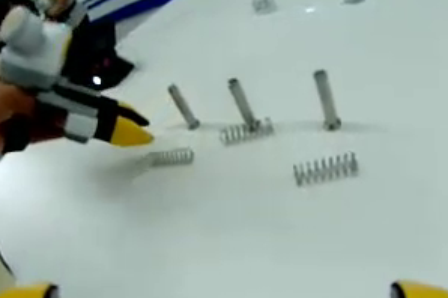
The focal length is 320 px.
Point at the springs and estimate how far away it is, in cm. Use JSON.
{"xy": [325, 167], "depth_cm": 23.5}
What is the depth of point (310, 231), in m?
0.211
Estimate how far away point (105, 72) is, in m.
0.602
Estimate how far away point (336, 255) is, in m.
0.189
